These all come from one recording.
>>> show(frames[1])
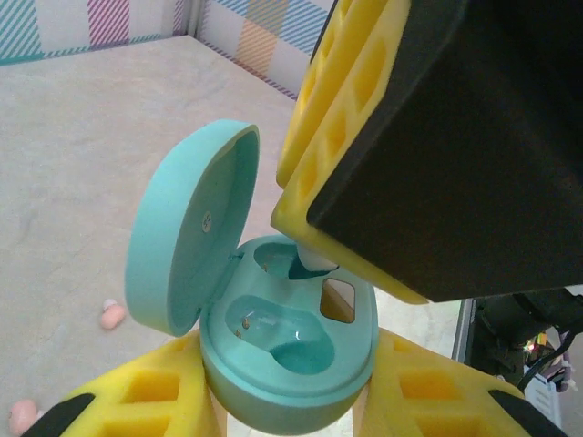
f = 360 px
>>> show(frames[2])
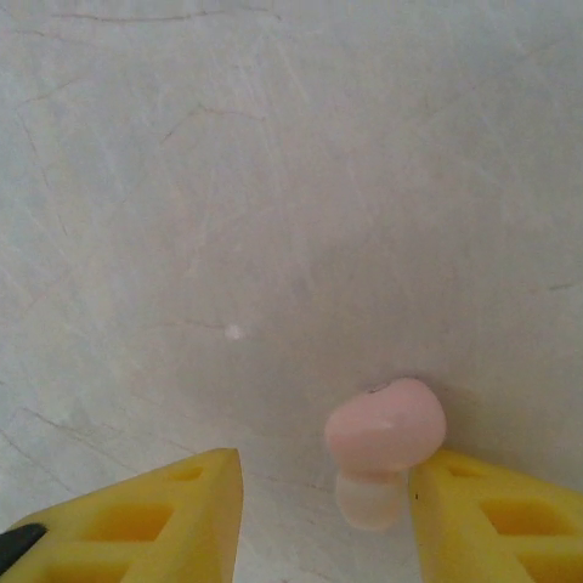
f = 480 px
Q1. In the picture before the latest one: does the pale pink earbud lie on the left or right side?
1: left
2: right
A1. 1

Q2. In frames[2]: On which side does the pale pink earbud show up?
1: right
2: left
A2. 1

